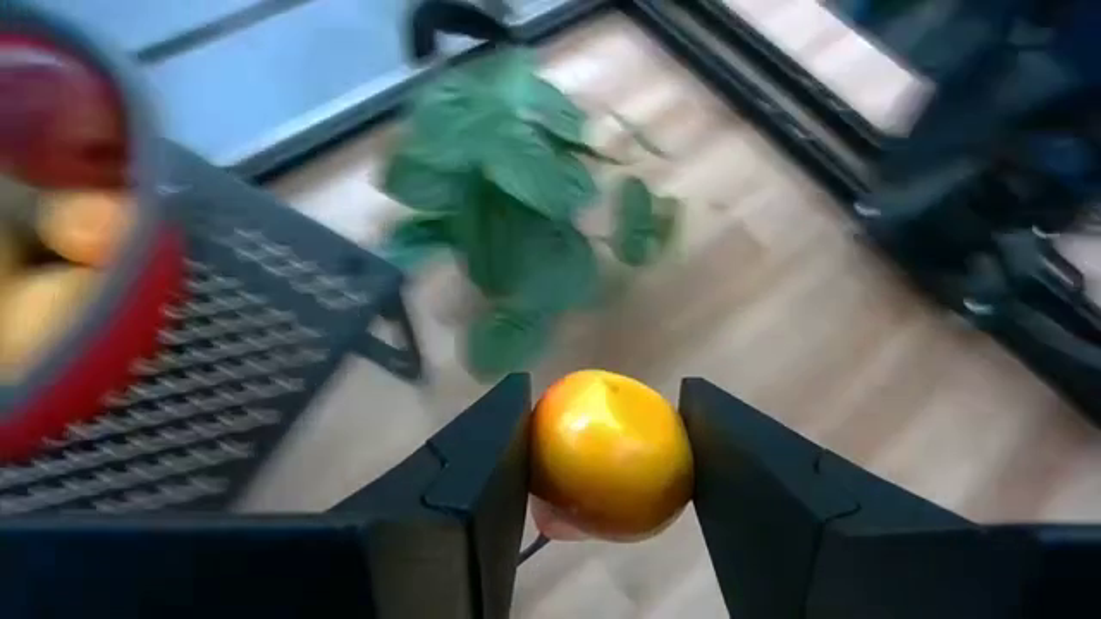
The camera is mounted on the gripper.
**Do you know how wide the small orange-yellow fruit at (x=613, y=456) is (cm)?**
2.7 cm

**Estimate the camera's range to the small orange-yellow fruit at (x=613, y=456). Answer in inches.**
3.4 in

